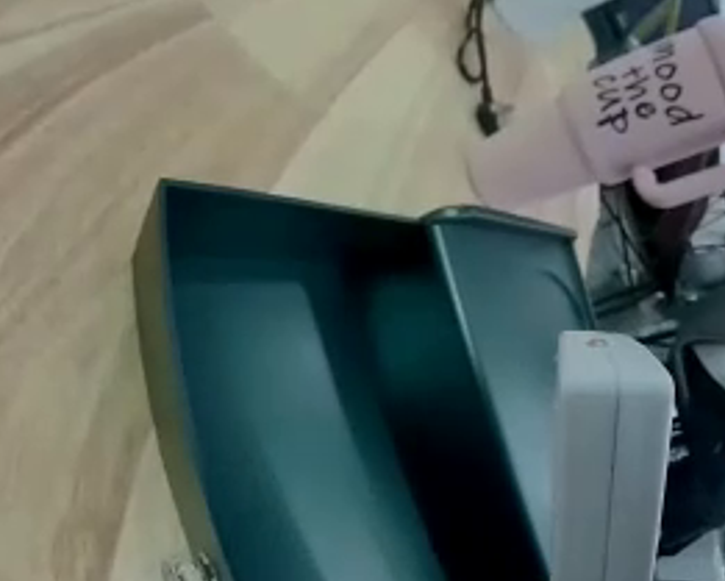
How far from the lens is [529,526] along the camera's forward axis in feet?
0.577

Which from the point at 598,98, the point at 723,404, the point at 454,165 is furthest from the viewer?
the point at 723,404

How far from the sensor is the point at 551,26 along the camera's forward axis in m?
0.548

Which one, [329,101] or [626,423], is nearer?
[626,423]

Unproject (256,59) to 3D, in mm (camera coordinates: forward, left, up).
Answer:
(261, 69, 133)

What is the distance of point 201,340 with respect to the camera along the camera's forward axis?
0.631ft

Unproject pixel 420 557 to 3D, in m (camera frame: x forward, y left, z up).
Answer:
(0.205, -0.021, -0.143)

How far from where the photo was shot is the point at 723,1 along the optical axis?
2007 mm

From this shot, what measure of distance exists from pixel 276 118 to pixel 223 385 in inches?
5.95

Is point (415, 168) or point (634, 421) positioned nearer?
point (634, 421)

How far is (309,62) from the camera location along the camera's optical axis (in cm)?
28.8

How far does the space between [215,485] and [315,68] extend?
249 millimetres

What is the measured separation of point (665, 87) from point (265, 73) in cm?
25.4

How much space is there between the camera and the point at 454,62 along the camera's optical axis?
413mm

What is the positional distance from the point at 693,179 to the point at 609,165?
0.212 ft

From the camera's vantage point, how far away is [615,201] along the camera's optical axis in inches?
42.65

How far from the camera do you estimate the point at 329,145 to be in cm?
27.7

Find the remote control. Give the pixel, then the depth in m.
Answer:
(612, 496), 0.057 m
